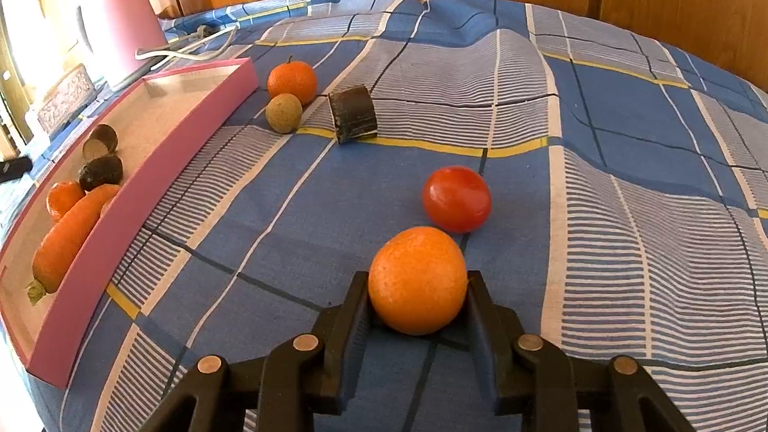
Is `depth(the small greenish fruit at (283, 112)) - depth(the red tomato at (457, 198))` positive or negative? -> positive
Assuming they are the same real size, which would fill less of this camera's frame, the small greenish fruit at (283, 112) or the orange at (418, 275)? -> the small greenish fruit
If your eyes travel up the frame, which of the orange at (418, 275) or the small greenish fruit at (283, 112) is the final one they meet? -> the small greenish fruit
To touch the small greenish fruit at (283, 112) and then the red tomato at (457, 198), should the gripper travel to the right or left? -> right
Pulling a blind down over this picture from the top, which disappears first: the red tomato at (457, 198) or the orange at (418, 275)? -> the red tomato
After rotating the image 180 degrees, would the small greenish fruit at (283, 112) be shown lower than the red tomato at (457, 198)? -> yes
